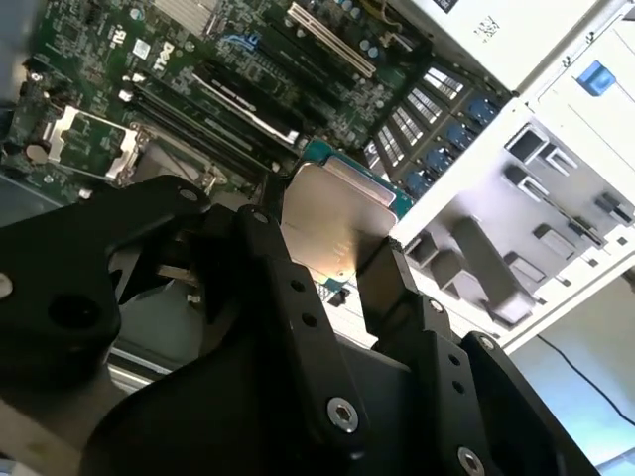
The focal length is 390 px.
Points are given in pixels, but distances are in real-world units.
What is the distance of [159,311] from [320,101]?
0.270 metres

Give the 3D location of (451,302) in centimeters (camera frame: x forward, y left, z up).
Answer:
(52.4, -18.1, -8.8)

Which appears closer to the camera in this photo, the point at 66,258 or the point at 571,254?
the point at 66,258

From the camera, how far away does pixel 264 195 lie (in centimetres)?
13.5

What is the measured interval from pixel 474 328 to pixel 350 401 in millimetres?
543

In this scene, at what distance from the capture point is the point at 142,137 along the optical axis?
1.222 feet

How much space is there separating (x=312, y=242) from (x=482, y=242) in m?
0.316

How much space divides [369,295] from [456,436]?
7.5cm

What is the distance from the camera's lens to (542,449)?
0.282 ft

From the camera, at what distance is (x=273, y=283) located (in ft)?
0.275

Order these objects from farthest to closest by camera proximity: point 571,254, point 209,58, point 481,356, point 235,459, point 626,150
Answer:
point 571,254 > point 626,150 > point 209,58 > point 481,356 > point 235,459

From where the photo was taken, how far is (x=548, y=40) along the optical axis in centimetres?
20.4

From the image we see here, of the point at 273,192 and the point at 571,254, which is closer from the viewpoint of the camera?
the point at 273,192

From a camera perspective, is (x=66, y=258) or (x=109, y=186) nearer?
(x=66, y=258)

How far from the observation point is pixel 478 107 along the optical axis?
25.1cm

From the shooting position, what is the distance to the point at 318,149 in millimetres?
132

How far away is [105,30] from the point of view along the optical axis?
12.99 inches

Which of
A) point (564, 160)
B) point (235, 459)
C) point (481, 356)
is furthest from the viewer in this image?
point (564, 160)

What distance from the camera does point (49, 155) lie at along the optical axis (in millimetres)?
351

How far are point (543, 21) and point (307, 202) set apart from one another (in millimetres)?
166

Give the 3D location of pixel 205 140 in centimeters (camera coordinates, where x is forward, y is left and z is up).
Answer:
(37.8, 10.7, 9.4)

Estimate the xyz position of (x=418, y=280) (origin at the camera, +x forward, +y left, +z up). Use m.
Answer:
(0.501, -0.129, -0.055)

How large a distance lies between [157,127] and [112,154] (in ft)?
0.184
